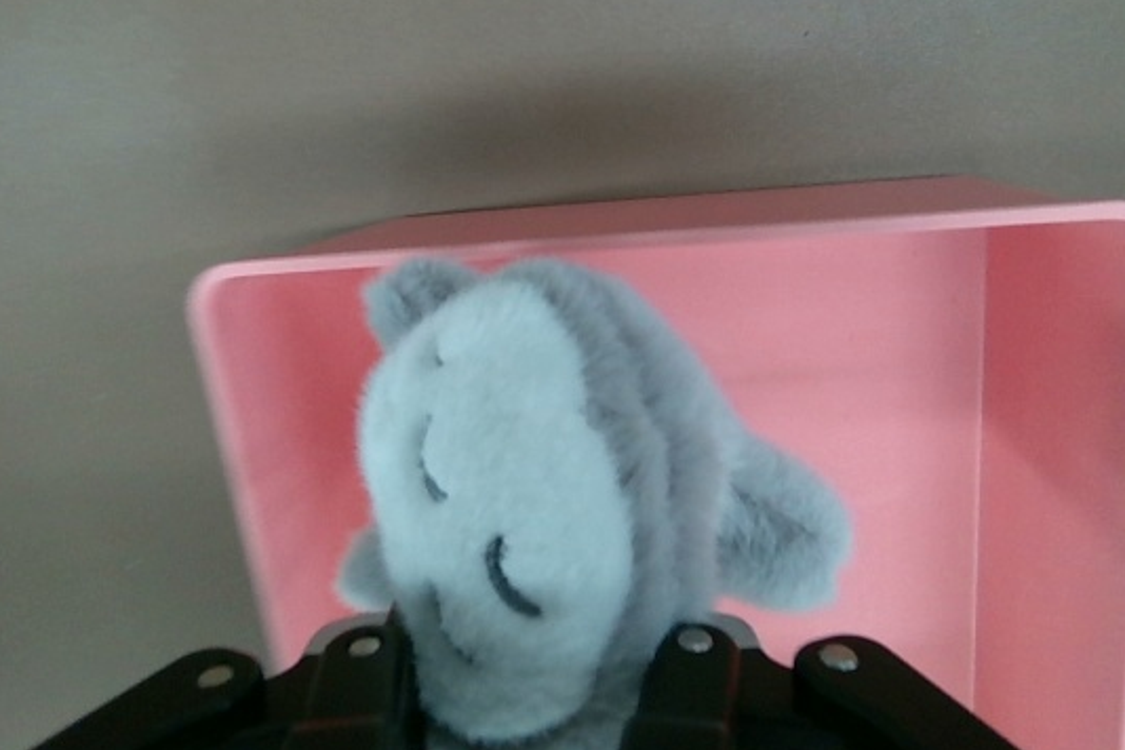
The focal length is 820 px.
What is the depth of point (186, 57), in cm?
30.2
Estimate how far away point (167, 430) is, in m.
0.349
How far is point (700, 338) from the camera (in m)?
0.302
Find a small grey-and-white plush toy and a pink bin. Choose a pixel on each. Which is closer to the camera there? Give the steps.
Small grey-and-white plush toy: pixel (571, 489), depth ≈ 11.3 cm
Pink bin: pixel (955, 342), depth ≈ 28.8 cm
Depths: 11.3 < 28.8
Answer: small grey-and-white plush toy
